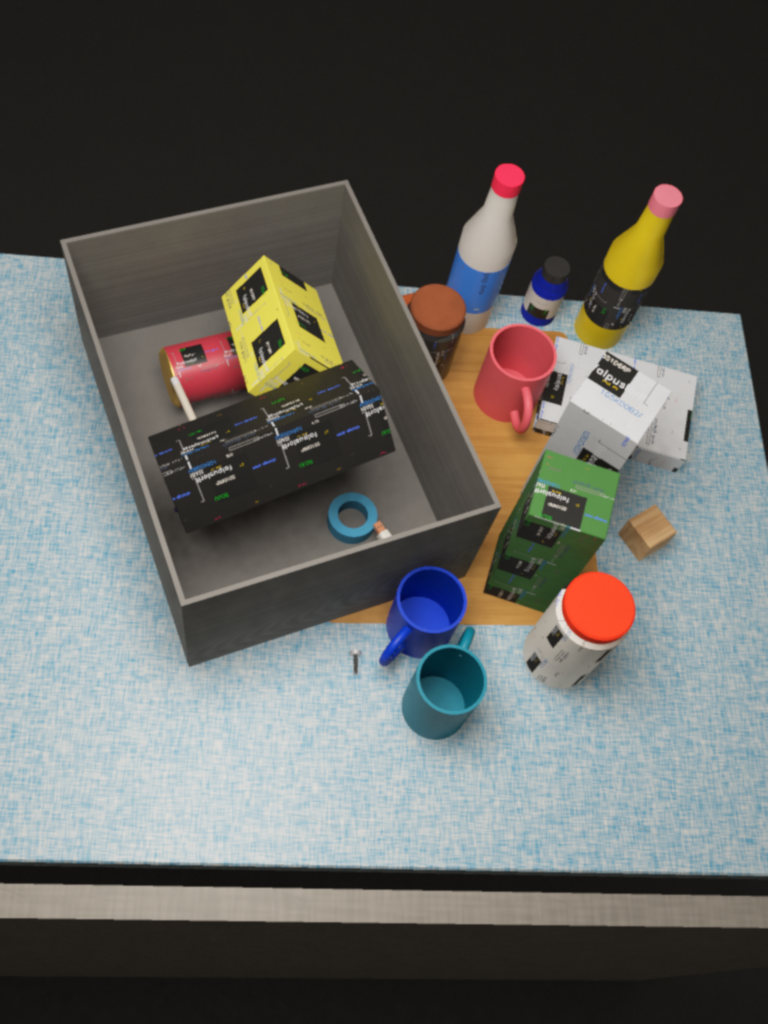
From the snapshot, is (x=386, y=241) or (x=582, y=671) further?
(x=386, y=241)

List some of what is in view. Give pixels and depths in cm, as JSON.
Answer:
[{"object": "mug", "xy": [425, 608], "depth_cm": 109.5}, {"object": "box", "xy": [272, 444], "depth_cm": 94.4}]

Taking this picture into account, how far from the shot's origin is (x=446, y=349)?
45.29 inches

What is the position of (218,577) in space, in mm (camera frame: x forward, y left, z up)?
(1082, 169, -67)

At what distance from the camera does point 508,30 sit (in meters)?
2.420

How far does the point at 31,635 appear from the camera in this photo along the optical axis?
1.035m

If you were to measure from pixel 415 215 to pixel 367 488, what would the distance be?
1.157 m

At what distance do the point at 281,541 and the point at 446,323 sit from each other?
0.288 m

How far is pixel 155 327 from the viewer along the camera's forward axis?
3.942ft

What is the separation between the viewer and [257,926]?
713 millimetres

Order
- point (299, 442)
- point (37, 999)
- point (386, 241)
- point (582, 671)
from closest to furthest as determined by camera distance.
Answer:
point (299, 442) → point (582, 671) → point (37, 999) → point (386, 241)

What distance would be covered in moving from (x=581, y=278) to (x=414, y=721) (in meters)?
1.351

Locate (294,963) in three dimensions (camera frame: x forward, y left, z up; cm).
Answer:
(114.7, 9.7, -48.7)

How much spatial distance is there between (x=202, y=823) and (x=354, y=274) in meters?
0.595

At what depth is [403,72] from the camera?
2319 millimetres

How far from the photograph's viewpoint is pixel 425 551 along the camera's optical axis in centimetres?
100.0

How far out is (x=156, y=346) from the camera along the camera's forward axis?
3.907 ft

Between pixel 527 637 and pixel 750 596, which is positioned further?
pixel 750 596
